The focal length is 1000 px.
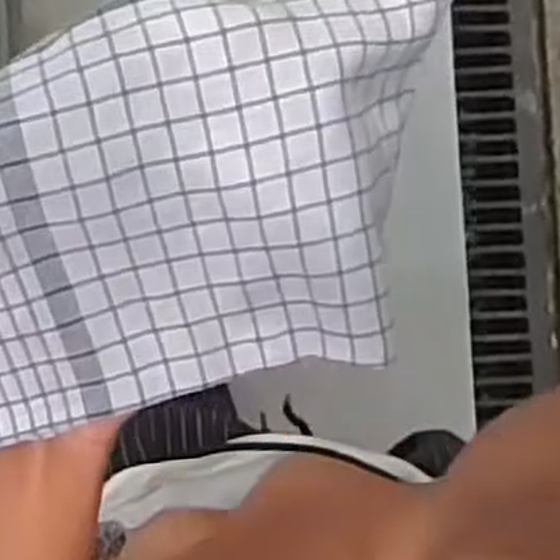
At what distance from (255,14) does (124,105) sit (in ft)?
0.192

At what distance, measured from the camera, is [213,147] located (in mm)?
375

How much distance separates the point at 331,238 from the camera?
15.17 inches

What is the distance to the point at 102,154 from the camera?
1.201 feet

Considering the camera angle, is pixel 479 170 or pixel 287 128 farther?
pixel 479 170

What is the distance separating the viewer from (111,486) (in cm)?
60.7

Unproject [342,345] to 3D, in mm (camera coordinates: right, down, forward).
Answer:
(25, 26, 405)

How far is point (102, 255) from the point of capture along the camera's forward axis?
38.9cm

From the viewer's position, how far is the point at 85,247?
0.384m

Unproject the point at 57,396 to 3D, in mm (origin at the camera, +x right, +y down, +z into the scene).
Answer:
(-90, 47, 400)

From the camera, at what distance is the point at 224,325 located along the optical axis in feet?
1.344

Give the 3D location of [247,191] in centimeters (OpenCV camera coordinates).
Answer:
(-1.3, -3.3, 37.9)

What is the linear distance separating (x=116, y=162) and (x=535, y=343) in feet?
5.224

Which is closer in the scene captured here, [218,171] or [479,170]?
[218,171]

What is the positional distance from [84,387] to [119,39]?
0.447 feet

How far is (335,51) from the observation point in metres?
0.378

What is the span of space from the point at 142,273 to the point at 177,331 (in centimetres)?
2.9

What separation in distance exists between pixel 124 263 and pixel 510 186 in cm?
160.2

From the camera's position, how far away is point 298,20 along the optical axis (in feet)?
1.241

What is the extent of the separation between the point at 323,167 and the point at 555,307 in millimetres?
1559
